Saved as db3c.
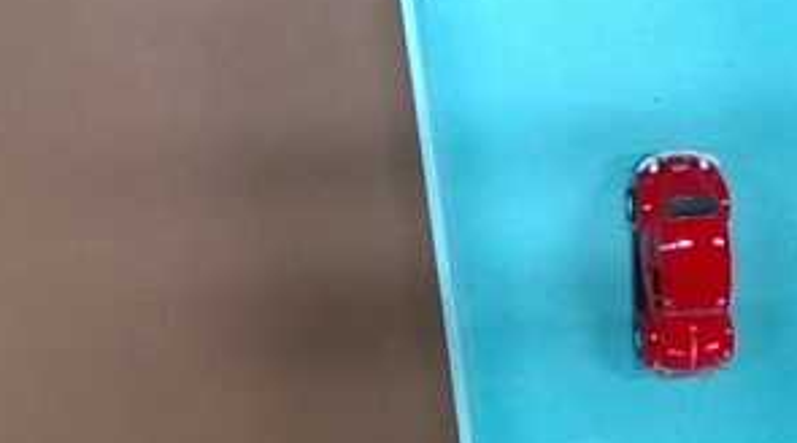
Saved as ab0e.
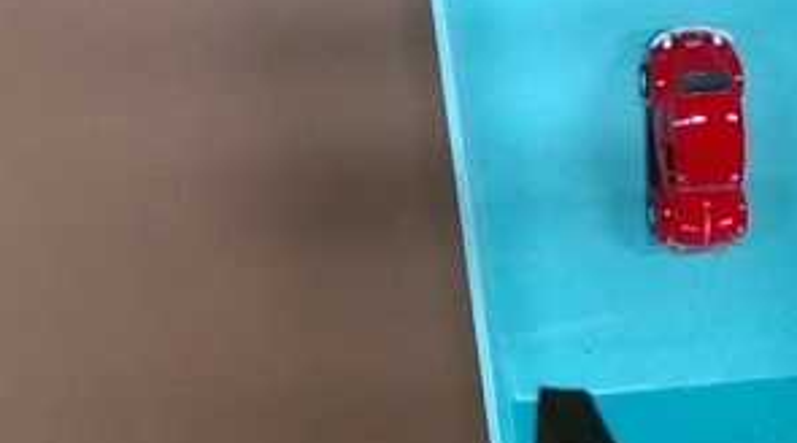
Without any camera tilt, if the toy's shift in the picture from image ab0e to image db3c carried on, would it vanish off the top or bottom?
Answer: bottom
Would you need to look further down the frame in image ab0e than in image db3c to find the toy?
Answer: no
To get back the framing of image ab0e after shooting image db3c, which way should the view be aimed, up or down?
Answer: down
